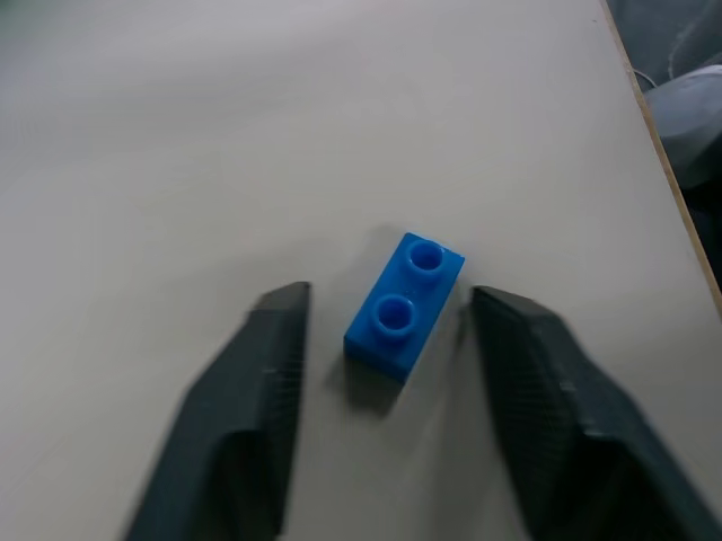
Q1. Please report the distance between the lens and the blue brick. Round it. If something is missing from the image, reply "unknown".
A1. 0.09 m

